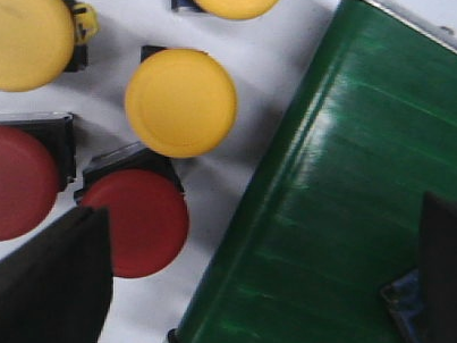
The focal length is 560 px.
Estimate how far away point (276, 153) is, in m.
0.214
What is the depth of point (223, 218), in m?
0.277
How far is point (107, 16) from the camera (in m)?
0.255
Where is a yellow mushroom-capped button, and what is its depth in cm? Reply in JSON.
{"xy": [179, 92], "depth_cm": 19.5}
